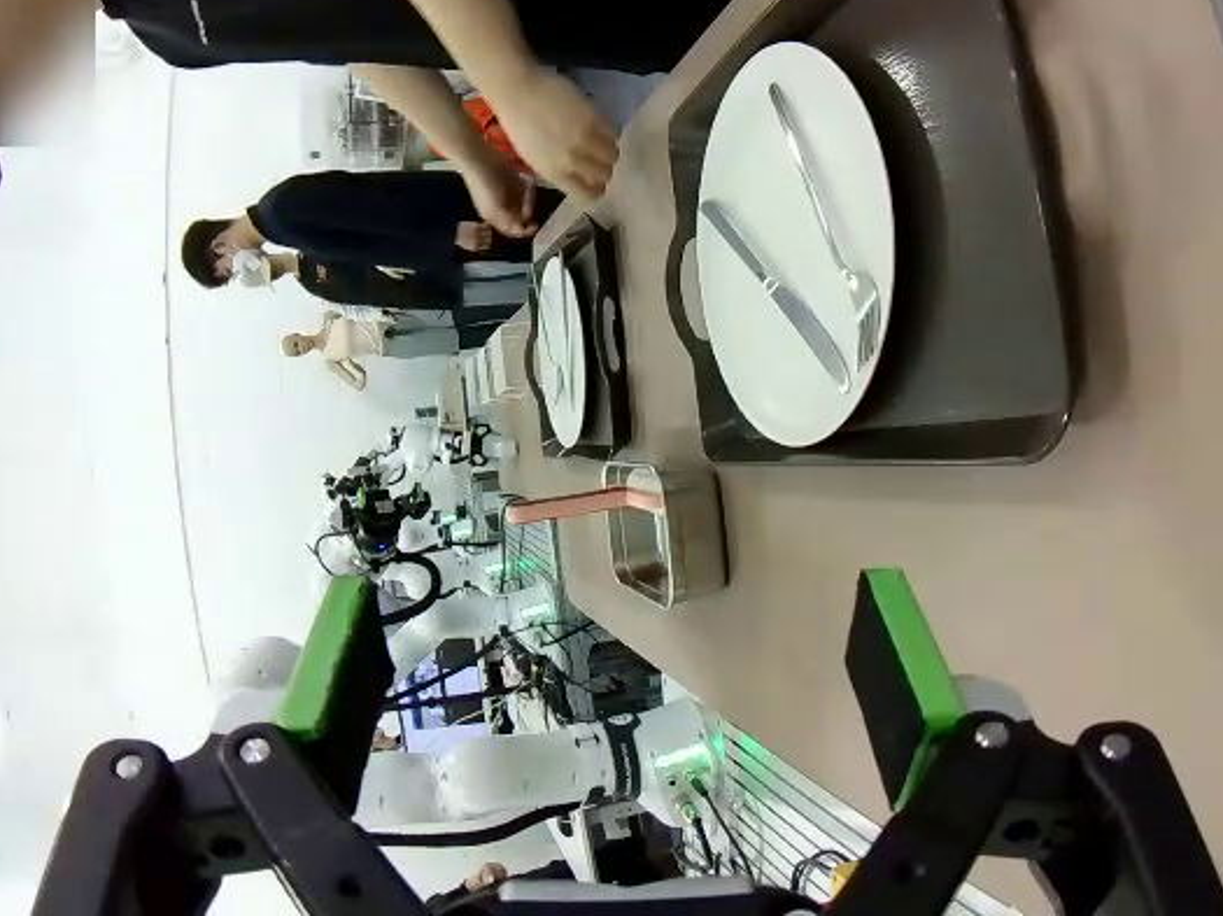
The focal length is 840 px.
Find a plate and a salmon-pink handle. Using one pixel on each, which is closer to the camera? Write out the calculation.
Plate: pixel (779, 385), depth ≈ 56.2 cm
Salmon-pink handle: pixel (618, 497), depth ≈ 74.5 cm
Compare the depths: 56.2 < 74.5
Closer to the camera: plate
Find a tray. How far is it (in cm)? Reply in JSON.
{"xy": [902, 1], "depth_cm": 41.5}
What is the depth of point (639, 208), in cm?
85.8
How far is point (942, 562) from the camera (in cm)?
43.4
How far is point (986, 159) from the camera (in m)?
0.373
